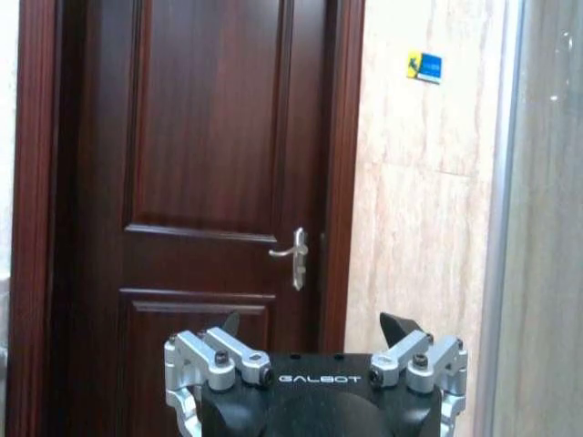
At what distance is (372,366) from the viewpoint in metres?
0.137

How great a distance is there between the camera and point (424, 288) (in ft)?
3.018

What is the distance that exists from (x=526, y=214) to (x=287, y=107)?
845mm

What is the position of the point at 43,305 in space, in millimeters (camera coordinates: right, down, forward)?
(-601, 149, 695)

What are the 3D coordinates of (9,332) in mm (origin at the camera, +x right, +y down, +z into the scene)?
(-664, 193, 681)

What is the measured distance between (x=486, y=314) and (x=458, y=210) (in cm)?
27.3

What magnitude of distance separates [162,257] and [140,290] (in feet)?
0.304

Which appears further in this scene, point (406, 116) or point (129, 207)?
point (406, 116)

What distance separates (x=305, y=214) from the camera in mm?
936

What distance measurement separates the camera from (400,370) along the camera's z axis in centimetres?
14.2

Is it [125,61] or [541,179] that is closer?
[125,61]

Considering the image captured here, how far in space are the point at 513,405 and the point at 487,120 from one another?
718mm

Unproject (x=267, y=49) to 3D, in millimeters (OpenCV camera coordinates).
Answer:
(-89, -396, 902)

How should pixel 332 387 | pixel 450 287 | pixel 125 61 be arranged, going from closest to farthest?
1. pixel 332 387
2. pixel 125 61
3. pixel 450 287

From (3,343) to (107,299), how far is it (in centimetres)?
21.1

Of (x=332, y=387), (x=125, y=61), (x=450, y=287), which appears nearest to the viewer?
(x=332, y=387)

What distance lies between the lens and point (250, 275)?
904mm

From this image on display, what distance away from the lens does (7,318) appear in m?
0.702

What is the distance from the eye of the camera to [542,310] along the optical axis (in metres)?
1.010

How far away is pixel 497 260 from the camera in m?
0.959

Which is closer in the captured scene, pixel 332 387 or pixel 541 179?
pixel 332 387

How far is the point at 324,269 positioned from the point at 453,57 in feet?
2.131

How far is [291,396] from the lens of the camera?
0.418 ft
